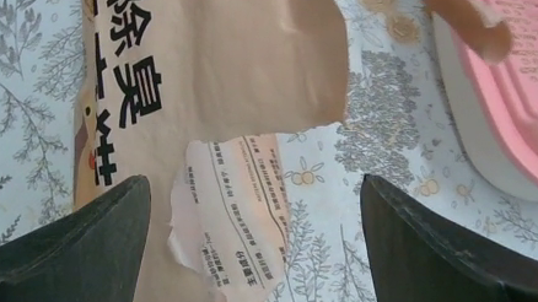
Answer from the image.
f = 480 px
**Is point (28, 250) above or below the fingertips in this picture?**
below

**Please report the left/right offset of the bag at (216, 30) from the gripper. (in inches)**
0.4 left

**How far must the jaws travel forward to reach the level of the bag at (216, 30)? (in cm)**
2.4

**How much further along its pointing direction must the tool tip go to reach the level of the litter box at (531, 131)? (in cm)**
10.1

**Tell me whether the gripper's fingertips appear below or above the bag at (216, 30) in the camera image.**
below

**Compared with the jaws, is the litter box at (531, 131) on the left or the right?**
right

